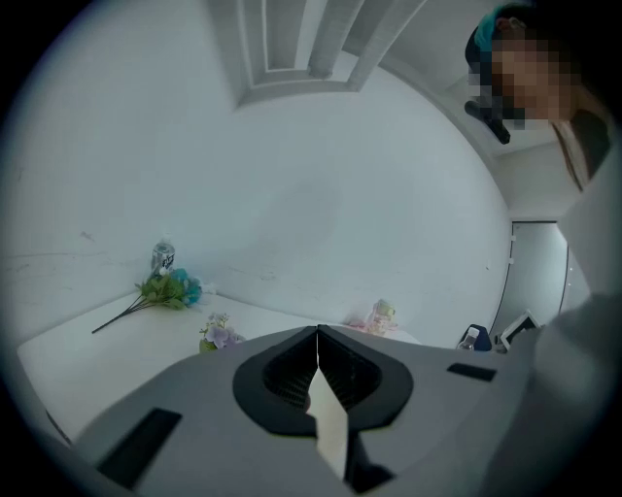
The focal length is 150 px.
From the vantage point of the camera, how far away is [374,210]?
2.092 feet

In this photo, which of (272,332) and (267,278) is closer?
(272,332)

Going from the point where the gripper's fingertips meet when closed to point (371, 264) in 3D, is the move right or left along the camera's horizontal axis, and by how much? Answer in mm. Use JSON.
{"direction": "right", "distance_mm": 261}

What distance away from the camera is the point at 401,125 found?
0.646m

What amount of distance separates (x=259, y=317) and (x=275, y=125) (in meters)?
0.806

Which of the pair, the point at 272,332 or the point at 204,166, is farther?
the point at 204,166

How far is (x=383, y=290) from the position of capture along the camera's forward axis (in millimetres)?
679

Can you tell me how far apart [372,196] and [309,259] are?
1.349 ft

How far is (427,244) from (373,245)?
379 millimetres

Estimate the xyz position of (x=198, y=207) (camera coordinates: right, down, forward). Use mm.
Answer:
(-466, -178, 494)

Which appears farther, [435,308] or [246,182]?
[435,308]

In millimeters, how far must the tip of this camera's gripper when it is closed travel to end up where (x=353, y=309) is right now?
614

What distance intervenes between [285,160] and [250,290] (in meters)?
0.558

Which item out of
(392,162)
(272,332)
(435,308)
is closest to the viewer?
(272,332)

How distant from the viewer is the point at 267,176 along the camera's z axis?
54.1cm

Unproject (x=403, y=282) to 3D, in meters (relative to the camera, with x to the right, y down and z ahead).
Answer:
(0.479, 0.171, 0.702)

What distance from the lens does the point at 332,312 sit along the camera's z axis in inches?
25.02

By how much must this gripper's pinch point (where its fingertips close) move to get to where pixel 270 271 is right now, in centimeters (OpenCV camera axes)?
(-18.0, 2.9, 46.1)

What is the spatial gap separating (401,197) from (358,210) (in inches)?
10.84

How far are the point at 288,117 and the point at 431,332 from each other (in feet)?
5.101

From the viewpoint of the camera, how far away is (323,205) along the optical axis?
0.592m

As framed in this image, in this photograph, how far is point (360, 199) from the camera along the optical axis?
621 mm

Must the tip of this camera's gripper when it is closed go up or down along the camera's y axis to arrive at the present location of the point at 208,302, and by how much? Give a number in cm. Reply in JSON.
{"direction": "down", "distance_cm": 13.4}

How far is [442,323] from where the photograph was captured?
0.819 m

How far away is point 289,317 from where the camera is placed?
1.853ft

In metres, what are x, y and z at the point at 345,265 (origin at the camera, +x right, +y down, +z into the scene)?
(0.138, 0.064, 0.629)

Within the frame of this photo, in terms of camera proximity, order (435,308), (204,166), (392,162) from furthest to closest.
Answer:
(435,308), (392,162), (204,166)
